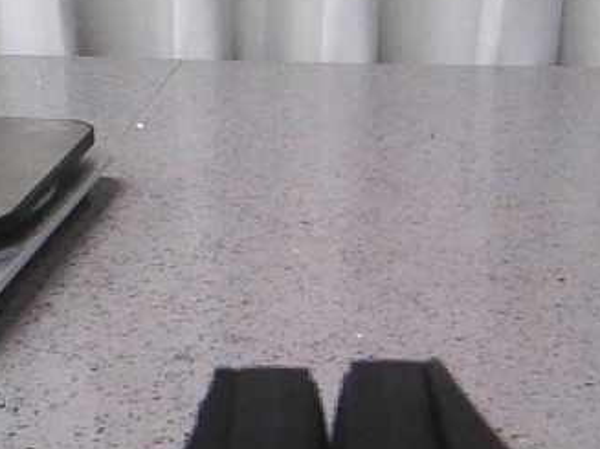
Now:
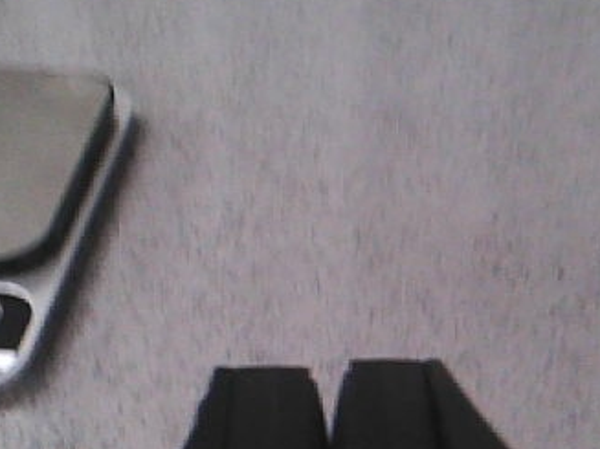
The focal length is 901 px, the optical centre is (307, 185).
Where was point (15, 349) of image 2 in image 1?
out of view
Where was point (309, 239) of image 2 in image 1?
[291, 256]
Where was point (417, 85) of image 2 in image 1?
[401, 160]
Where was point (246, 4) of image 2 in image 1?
[231, 113]
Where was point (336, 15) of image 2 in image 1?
[319, 120]
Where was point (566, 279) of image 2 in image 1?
[568, 284]
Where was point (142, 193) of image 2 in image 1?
[115, 226]
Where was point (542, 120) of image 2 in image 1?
[528, 181]
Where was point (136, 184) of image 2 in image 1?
[110, 220]
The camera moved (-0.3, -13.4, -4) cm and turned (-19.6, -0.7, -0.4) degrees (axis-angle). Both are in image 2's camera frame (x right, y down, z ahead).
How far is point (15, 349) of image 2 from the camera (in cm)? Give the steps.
Same point in image 1: out of view, so can't triangulate
Estimated depth: about 36.0 cm
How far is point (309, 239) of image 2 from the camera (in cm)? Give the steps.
Same point in image 1: (291, 256)
Lens distortion: small
With the camera's turn undone = (291, 256) rotated by (19.6, 0.7, 0.4) degrees = (302, -58)
Shift in y = -58 - 239 = -297 px
Pixels from centre = -58 - 185 = -243 px
Depth = (focal length * move down - pixels from centre * move ahead) / shift = (901 * (-13.4) - (-243) * (-4)) / (-297) = (-12073.4 - 972) / (-297) = -13045.4 / (-297) = 43.9 cm
